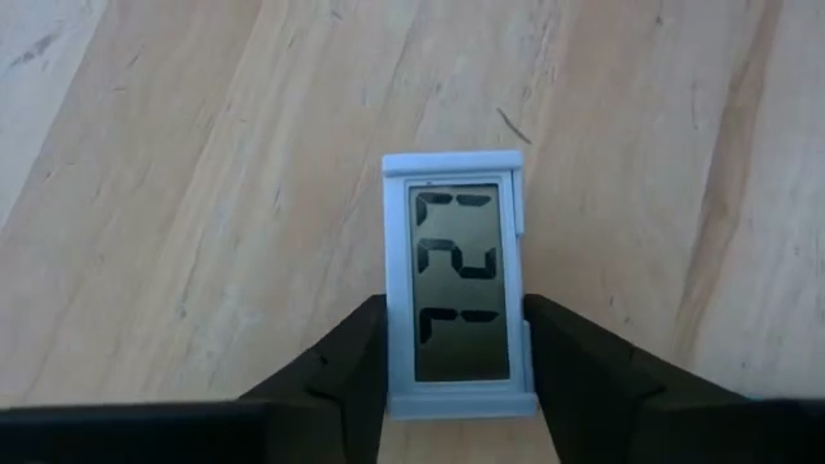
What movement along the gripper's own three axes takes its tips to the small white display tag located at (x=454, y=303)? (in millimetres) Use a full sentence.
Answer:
Getting the fingertips onto the small white display tag located at (x=454, y=303) requires moving 2 mm left, 10 mm up and 14 mm back.
